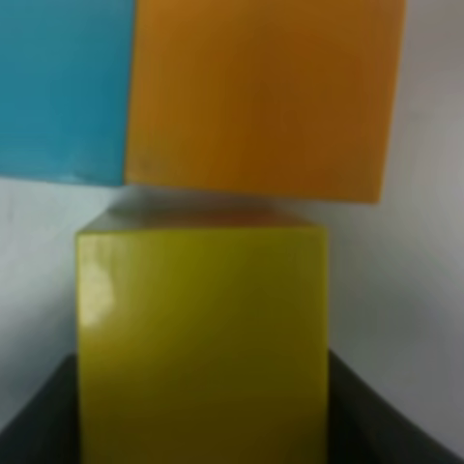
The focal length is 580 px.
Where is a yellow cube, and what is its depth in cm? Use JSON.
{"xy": [203, 304], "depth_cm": 9.2}
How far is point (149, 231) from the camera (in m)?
0.091
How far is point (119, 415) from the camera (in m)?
0.095
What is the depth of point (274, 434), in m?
0.096
